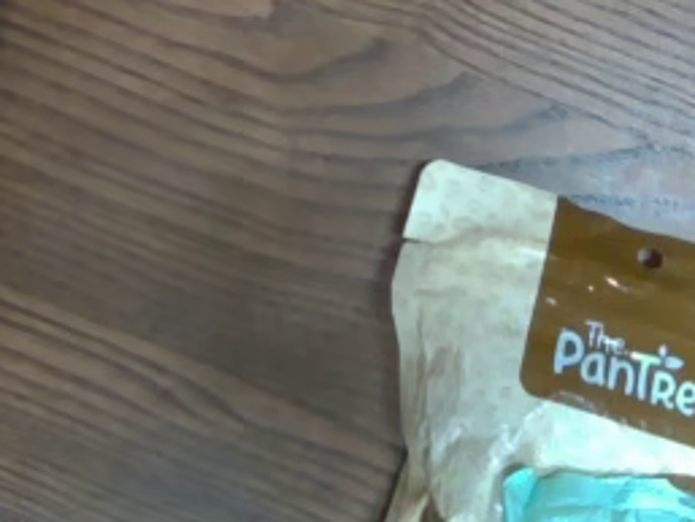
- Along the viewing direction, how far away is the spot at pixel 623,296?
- It's 25.9 centimeters away.
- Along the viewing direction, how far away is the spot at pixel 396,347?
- It's 29.1 centimeters away.
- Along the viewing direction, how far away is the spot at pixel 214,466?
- It's 29.8 centimeters away.
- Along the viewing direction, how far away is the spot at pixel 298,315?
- It's 29.3 centimeters away.
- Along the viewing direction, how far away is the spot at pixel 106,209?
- It's 29.7 centimeters away.
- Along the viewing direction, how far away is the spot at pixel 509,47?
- It's 28.3 centimeters away.
